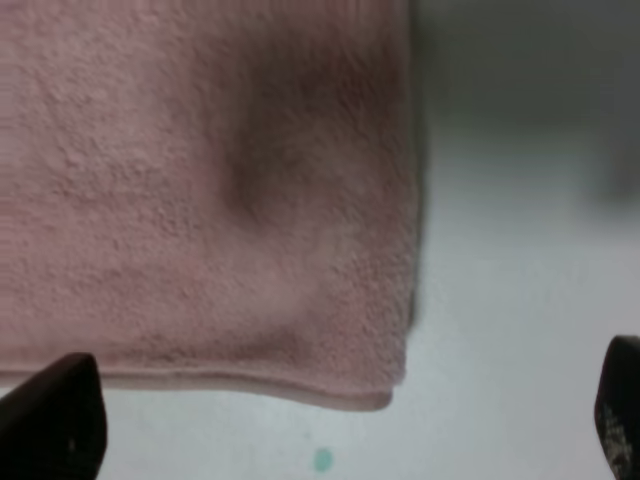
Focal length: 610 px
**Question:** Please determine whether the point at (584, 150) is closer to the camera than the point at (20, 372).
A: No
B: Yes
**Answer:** B

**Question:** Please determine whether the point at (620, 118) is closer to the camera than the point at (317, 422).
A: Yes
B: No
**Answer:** A

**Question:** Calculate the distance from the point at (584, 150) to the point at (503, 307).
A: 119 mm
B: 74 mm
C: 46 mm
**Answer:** C

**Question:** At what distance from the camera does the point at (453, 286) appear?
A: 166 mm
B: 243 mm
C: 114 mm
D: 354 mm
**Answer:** A

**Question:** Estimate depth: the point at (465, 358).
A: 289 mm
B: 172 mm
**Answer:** B

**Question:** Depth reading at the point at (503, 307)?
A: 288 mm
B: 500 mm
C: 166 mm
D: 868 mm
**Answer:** C

